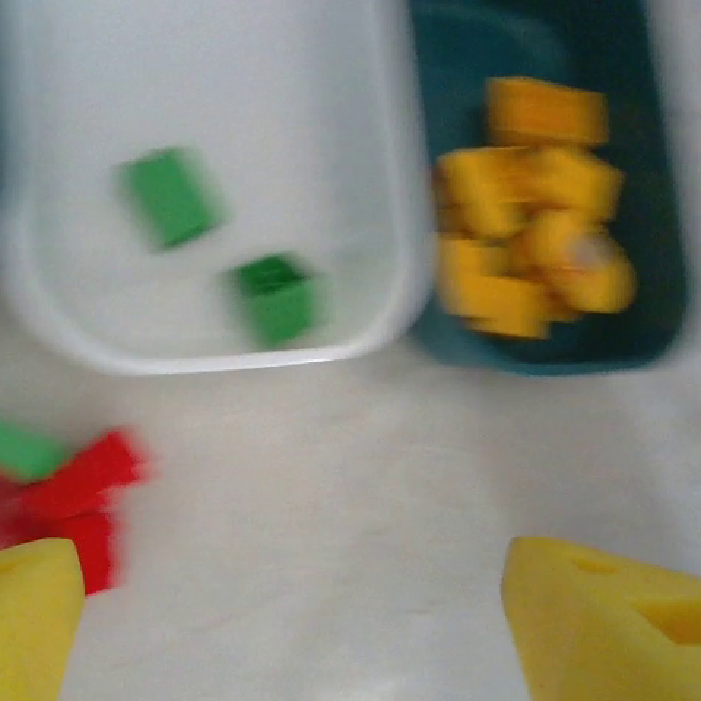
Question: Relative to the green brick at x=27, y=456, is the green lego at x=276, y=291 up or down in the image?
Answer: up

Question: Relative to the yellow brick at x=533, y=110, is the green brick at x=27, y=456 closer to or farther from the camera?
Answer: closer

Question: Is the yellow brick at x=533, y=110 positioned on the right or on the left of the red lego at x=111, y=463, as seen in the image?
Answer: right

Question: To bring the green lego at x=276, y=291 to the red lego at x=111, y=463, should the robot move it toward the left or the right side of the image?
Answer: left

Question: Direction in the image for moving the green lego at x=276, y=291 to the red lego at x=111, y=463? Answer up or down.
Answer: down

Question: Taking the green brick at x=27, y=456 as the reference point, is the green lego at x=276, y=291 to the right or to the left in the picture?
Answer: right

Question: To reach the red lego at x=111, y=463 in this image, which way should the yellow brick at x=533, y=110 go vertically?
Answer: down

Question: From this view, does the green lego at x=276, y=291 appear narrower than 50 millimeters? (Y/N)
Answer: Y

